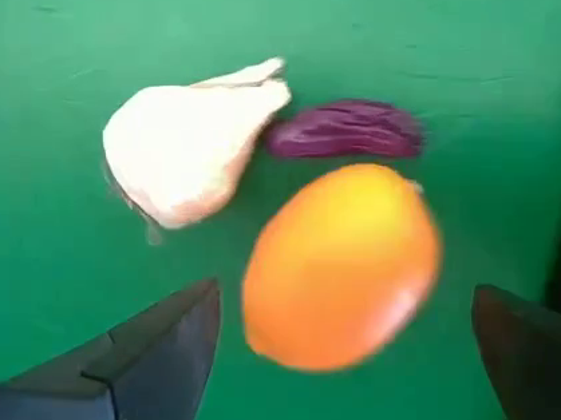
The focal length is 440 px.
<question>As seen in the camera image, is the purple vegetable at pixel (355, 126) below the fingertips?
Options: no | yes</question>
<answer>no</answer>
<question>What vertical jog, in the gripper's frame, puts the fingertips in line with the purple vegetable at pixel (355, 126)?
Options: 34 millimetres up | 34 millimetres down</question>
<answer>34 millimetres up</answer>
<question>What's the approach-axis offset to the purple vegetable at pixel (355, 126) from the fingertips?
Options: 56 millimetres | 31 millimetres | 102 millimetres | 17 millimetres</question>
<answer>56 millimetres</answer>
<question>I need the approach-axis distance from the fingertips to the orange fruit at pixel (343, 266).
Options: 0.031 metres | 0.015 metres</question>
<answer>0.015 metres</answer>
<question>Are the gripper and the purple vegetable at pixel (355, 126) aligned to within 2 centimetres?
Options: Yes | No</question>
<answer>No</answer>
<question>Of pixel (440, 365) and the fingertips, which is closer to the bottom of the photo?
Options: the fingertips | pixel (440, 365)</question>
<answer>pixel (440, 365)</answer>
